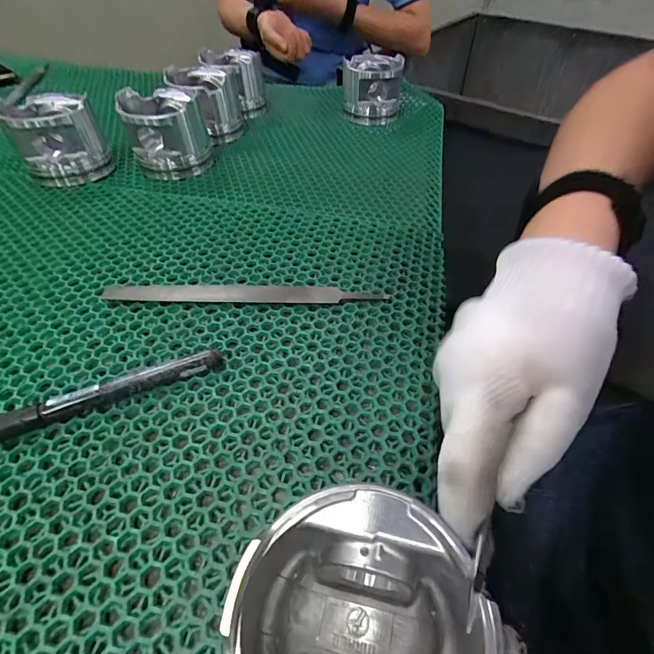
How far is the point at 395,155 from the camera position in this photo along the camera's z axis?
529 millimetres

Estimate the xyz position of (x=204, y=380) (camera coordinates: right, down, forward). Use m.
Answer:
(-0.089, 0.039, 0.288)

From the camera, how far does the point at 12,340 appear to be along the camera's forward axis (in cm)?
31.8

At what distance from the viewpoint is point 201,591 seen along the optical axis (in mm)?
204

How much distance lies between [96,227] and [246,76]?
341 millimetres

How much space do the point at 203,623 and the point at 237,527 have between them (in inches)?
1.73

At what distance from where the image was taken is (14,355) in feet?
1.010

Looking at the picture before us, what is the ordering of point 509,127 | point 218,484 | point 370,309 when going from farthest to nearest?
1. point 509,127
2. point 370,309
3. point 218,484

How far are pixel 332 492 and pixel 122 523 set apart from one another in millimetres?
139

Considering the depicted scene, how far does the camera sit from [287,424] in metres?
0.264

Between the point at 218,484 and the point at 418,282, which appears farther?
the point at 418,282

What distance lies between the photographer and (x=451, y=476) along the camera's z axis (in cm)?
15.0

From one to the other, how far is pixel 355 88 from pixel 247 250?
346 millimetres

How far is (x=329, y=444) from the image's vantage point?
256 mm

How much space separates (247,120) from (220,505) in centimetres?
57.6

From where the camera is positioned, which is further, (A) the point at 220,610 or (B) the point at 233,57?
(B) the point at 233,57

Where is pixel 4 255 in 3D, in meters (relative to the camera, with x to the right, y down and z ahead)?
(-0.305, -0.069, 0.386)

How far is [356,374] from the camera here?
288mm

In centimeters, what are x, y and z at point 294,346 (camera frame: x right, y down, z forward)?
(-2.5, 1.6, 30.7)

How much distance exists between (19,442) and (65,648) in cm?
12.6

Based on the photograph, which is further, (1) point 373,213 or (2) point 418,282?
(1) point 373,213

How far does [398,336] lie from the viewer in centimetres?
31.2

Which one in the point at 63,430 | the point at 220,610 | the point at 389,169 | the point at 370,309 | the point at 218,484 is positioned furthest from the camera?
the point at 389,169
